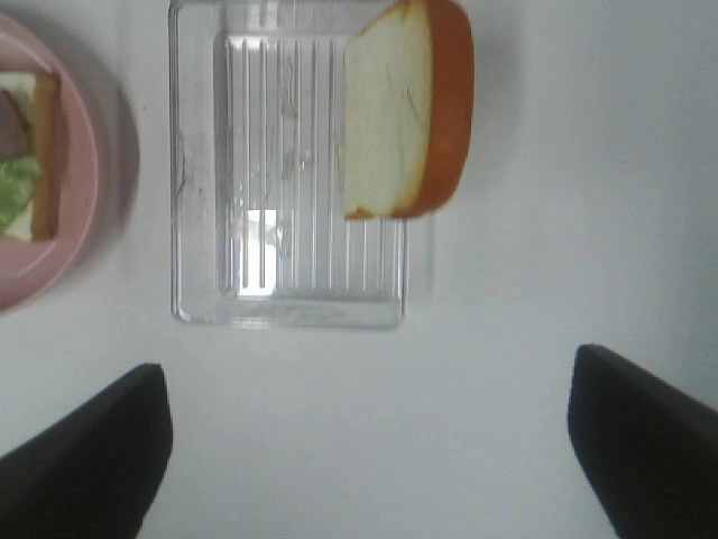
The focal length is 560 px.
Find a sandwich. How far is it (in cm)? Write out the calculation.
Pixel: (28, 94)
Edges: (29, 72), (29, 240)
Size in pixels = 240 - 72 = 168 px
Actual size ≈ 10.3 cm
Distance = focal length × actual size / size in pixels = 560 × 10.3 / 168 = 34.3 cm
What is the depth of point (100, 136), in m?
0.351
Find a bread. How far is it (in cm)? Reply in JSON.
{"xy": [410, 64], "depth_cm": 23.8}
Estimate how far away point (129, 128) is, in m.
0.365
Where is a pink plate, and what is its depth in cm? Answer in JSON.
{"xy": [30, 266], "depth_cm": 37.1}
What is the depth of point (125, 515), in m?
0.100
